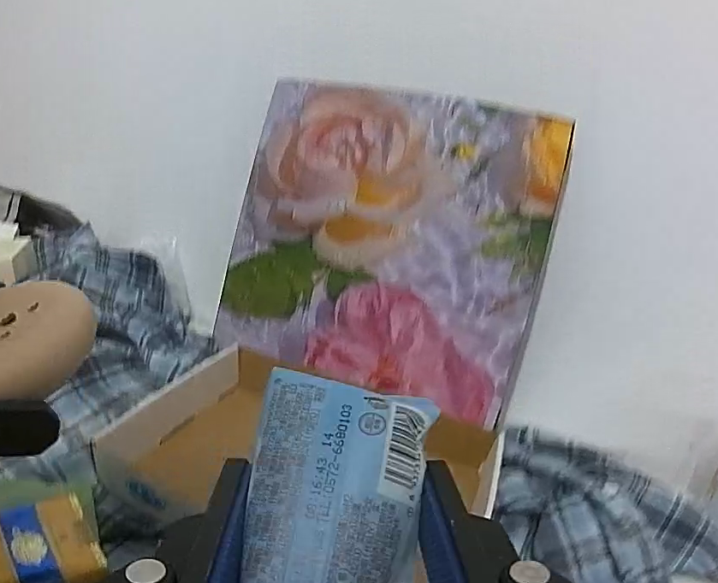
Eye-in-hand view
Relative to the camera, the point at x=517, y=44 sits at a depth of forty-three centimetres.
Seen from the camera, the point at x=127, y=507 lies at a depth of twenty-nine centimetres.
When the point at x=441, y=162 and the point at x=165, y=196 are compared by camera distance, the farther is the point at x=165, y=196.
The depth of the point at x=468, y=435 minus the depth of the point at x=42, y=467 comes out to eight centimetres.
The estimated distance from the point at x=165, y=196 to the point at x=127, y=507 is forty-one centimetres.
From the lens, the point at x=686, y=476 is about forty-four centimetres away.
